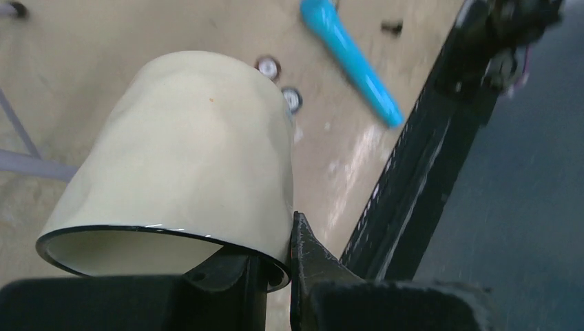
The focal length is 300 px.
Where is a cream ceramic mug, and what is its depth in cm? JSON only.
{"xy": [179, 189], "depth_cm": 8.2}
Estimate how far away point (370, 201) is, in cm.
44.2
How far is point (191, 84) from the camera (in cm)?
10.4
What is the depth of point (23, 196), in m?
0.37
